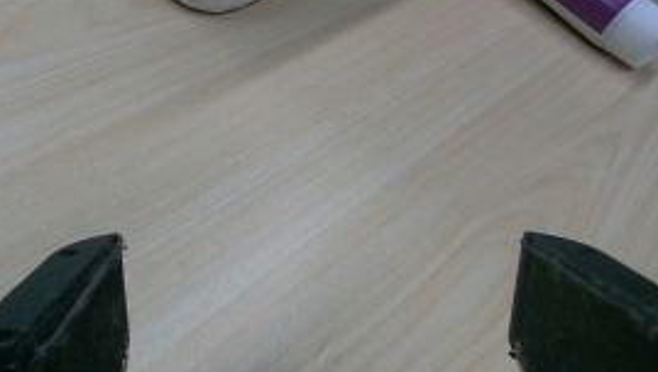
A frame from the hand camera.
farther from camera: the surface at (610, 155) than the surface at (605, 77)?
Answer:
No
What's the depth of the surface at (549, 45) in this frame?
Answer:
30.2 centimeters
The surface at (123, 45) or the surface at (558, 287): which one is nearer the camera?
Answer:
The surface at (558, 287)
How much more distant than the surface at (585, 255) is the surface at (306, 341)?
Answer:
6.4 centimeters
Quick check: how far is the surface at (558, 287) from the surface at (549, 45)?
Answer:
24.7 centimeters
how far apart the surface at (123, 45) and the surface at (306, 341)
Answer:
14.4 centimeters
